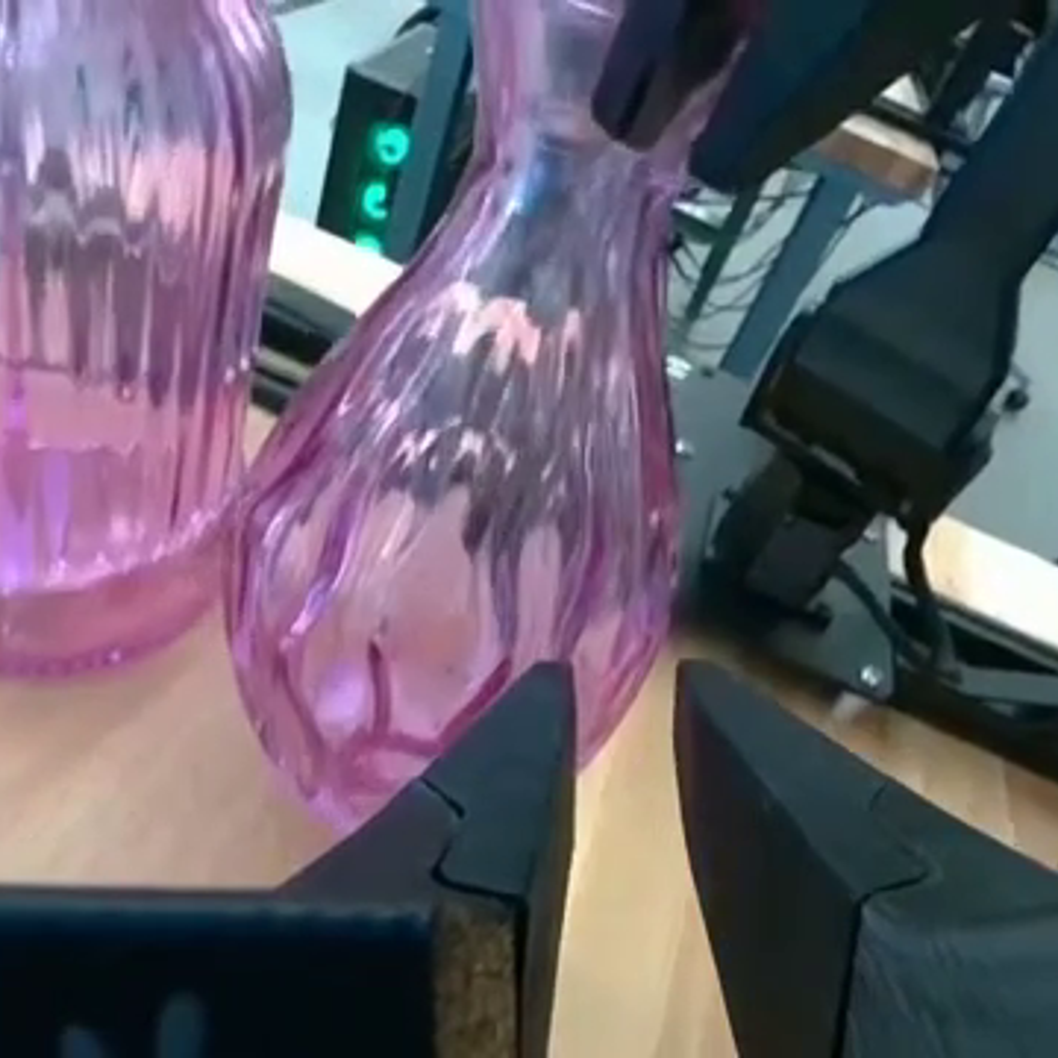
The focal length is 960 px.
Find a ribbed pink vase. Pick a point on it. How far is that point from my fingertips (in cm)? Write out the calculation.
Where the fingertips would meet: pixel (638, 703), depth ≈ 11.0 cm
Ribbed pink vase: pixel (456, 530), depth ≈ 10.6 cm
Forward = object depth − fingertip depth = 10.6 − 11.0 = -0.4 cm
Right of the fingertips ≈ -2.0 cm
Down from the fingertips ≈ -2.0 cm
Distance = √(forward² + right² + down²) = √((-0.4)² + (-2.0)² + (-2.0)²) = 2.9 cm
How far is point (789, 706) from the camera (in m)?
0.41
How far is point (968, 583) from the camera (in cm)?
52.5
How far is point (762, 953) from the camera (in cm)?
7.6
